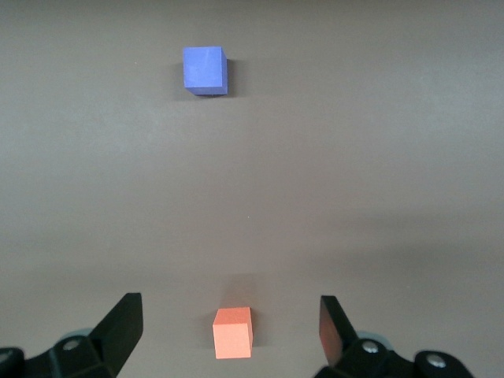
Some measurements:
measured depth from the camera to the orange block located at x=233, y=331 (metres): 0.516
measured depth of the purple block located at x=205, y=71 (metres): 0.466
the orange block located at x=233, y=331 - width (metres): 0.066
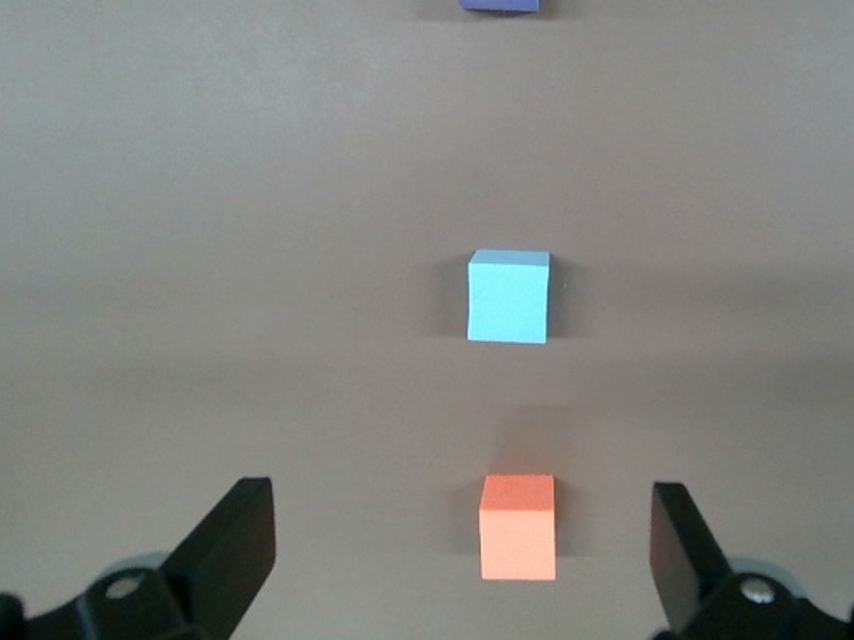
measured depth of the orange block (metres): 0.515
